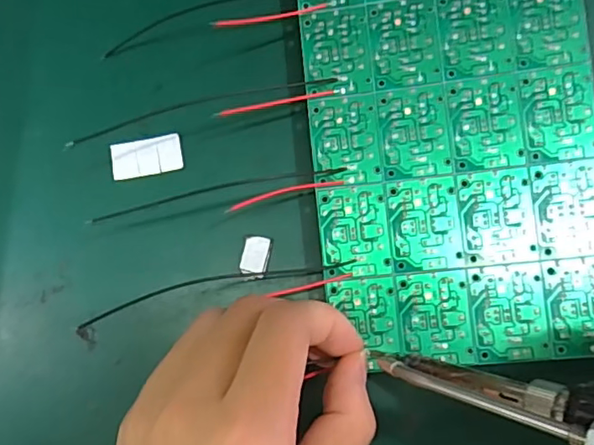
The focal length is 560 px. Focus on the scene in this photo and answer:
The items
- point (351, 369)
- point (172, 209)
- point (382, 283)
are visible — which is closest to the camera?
point (351, 369)

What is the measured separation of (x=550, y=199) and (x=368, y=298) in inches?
2.92

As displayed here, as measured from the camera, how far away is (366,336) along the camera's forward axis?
0.21m

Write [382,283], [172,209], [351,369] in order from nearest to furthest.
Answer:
[351,369] → [382,283] → [172,209]

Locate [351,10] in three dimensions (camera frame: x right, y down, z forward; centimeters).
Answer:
(2.0, -8.2, 22.5)

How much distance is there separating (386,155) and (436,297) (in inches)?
2.21

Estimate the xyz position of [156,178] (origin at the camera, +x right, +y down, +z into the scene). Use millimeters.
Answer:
(-60, -19, 237)

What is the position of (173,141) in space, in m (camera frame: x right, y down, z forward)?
(-0.053, -0.034, 0.237)

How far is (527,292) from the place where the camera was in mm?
207

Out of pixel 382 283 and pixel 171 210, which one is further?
pixel 171 210

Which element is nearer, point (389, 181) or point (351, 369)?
point (351, 369)

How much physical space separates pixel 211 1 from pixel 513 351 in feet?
0.61

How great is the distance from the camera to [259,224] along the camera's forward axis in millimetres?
233

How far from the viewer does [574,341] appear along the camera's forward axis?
203 millimetres

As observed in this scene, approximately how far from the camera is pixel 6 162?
243mm

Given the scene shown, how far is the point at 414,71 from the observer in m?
0.22

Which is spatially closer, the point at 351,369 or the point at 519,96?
the point at 351,369

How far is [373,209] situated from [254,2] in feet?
0.34

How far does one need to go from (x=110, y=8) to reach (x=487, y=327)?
204mm

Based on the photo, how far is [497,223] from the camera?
0.21 meters

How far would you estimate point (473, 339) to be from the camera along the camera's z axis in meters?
0.21

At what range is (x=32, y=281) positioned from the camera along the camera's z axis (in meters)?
0.24
